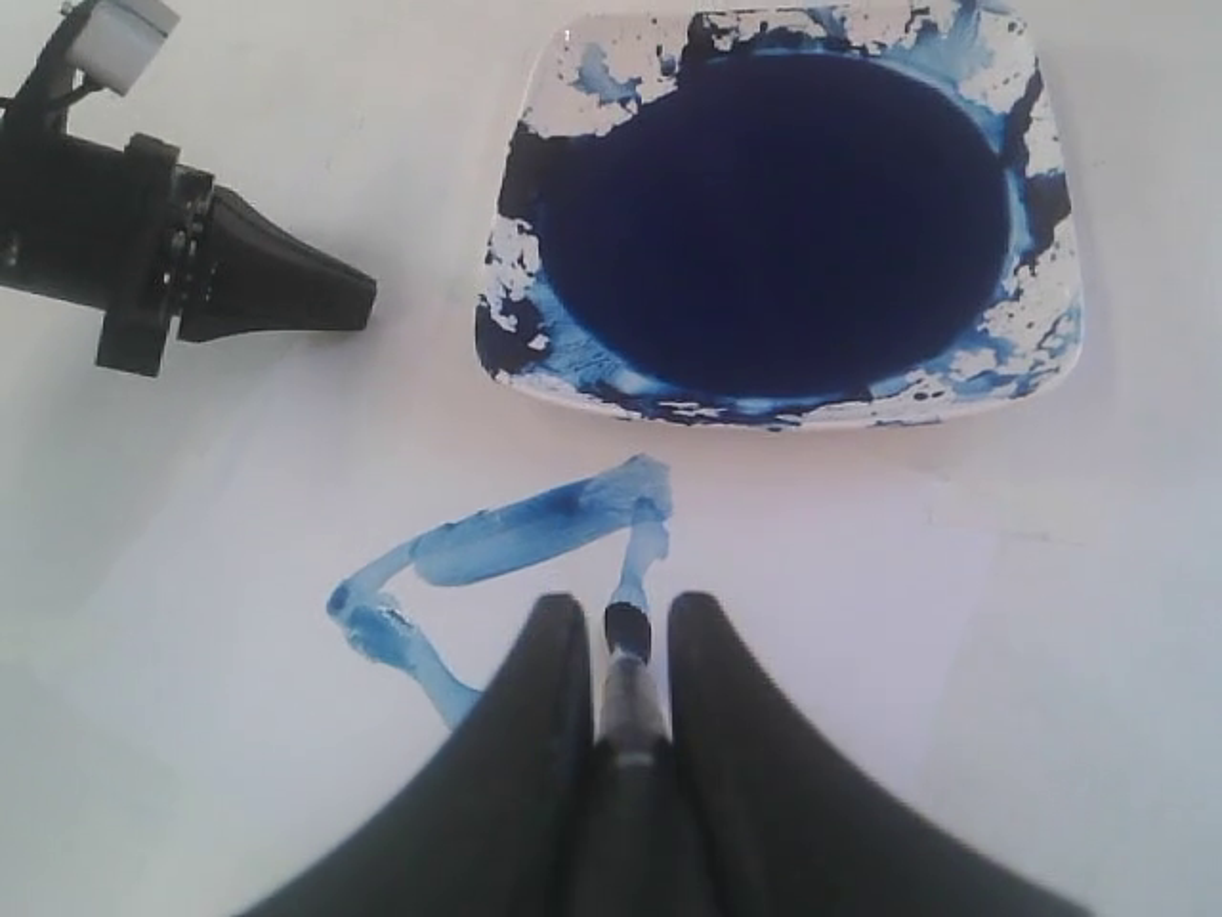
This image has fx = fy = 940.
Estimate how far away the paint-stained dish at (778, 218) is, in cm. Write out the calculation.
Physical span ≈ 24.2 cm
Edges: (492, 232), (1068, 205)
Span in the image = √((1068 - 492)² + (232 - 205)²) = 577 px
Distance from the camera = focal length × physical span / span in the image = 940 × 24.2 / 577 = 39.4 cm
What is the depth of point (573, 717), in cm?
9.6
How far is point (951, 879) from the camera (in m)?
0.061
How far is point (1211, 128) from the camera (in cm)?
40.4
